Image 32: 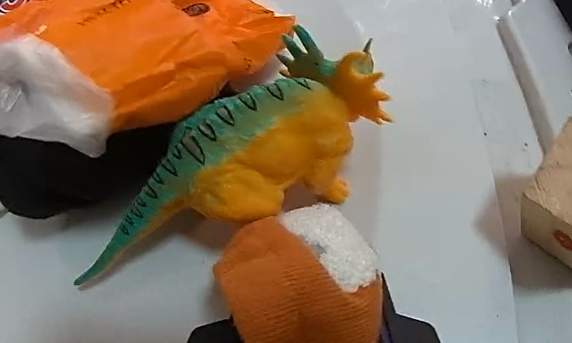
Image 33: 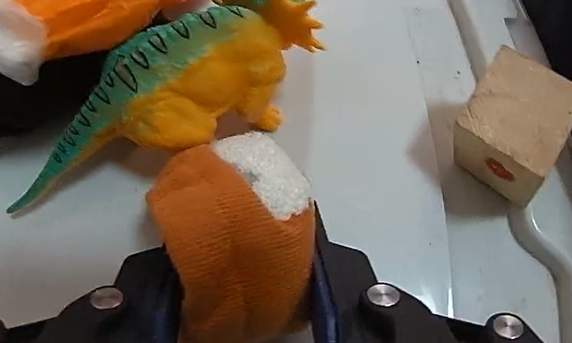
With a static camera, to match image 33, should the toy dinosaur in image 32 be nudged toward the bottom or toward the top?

toward the top

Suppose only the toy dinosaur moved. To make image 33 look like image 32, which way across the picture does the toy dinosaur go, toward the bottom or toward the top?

toward the bottom

